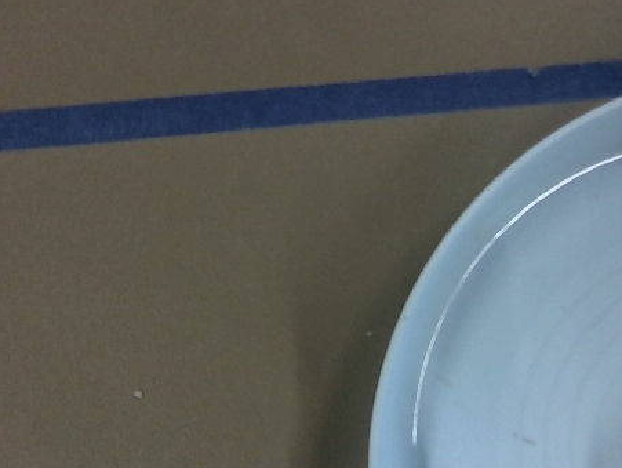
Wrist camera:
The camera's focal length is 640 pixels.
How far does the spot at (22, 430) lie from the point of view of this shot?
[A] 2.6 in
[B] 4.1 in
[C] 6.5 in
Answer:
[C] 6.5 in
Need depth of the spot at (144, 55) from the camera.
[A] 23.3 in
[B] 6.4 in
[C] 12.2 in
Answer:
[B] 6.4 in
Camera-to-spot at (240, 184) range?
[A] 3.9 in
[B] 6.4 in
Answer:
[B] 6.4 in
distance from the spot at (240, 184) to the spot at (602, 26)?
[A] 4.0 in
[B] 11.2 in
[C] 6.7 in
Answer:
[A] 4.0 in
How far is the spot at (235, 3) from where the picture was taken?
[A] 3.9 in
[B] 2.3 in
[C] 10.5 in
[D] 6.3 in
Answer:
[D] 6.3 in
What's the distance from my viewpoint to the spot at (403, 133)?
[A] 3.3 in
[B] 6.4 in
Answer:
[B] 6.4 in
